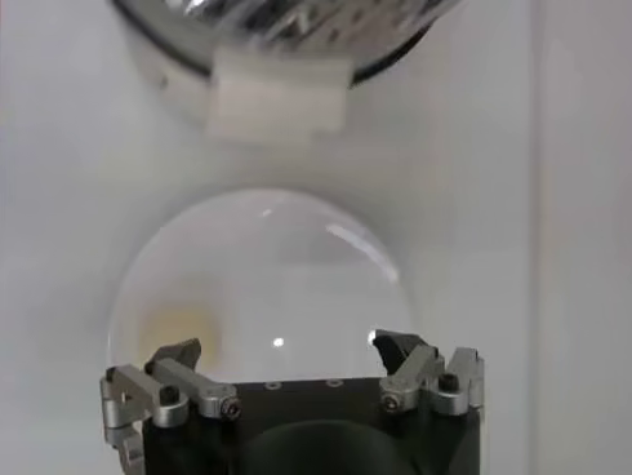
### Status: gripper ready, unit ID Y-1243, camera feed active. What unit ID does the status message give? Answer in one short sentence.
The unit ID is Y-1243.

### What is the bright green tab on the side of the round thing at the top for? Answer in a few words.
The tab is white, not green.

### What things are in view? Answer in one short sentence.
There is a round white plate with a blurry yellowish patch, part of a shiny round container with a white handle, and a black and silver gripper on a white surface.

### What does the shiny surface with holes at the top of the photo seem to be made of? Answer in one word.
Metal

### How much is the width of the white side handle at pixel 276,105? Tell me briefly.
Looks like 55 mm.

### Longest side of the white side handle at pixel 276,105 — how long? Tell me briefly.
Approximately 92 mm.

### farther from camera: the white side handle at pixel 276,105 or the plate at pixel 263,258? Answer in a sentence.
The more distant is the plate.

